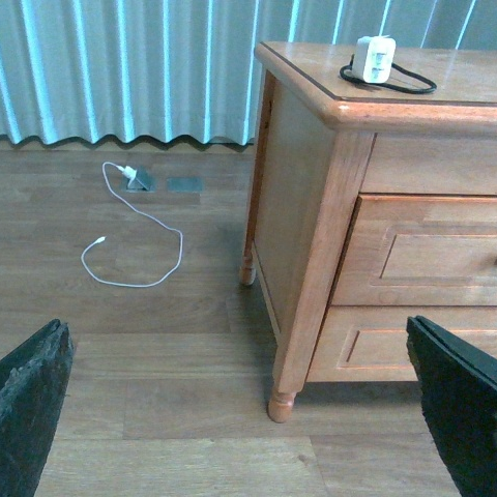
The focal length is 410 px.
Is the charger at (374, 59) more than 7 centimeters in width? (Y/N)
N.

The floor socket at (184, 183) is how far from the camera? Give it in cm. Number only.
147.4

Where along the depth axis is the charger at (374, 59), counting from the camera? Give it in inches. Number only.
15.0

